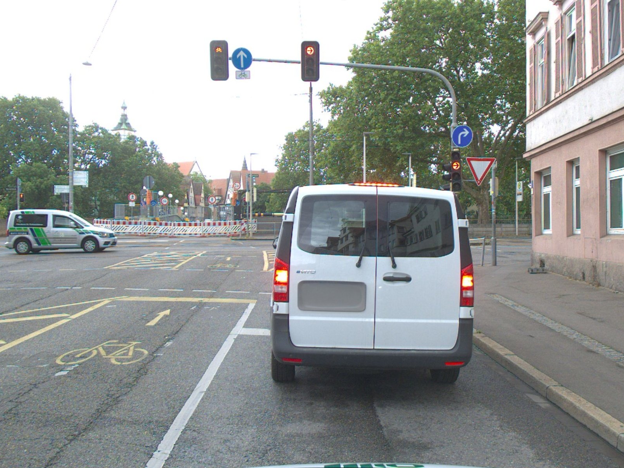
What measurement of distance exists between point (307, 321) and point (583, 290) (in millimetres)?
10864

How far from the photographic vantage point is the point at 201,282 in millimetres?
16473

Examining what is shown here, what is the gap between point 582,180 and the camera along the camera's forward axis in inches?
556

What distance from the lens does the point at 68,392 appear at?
5.93 m

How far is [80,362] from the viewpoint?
727 centimetres

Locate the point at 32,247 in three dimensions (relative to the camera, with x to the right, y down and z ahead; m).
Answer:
(-11.32, 0.53, 26.11)

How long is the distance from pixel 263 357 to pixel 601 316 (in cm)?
621

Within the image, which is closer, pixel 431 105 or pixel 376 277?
pixel 376 277

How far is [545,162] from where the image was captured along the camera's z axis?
603 inches

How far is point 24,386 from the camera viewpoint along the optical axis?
20.2ft

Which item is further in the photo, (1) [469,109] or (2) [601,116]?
(1) [469,109]

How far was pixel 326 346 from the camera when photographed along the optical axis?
201 inches

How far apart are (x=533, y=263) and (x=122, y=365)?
477 inches

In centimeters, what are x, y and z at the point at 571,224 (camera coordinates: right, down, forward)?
(621, -22, 1484)

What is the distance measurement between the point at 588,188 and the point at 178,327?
31.1 feet

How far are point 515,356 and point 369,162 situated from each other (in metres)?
44.3

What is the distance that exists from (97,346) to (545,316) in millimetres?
7295

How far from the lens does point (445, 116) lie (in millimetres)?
47479

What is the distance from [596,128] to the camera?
13.1m

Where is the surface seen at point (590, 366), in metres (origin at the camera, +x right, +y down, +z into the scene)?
(3.13, 1.41, 6.94)

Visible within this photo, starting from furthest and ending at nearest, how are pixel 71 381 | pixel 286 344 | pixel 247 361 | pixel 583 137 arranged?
1. pixel 583 137
2. pixel 247 361
3. pixel 71 381
4. pixel 286 344

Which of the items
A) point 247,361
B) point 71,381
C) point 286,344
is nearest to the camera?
point 286,344

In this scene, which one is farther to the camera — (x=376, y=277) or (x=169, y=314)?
(x=169, y=314)
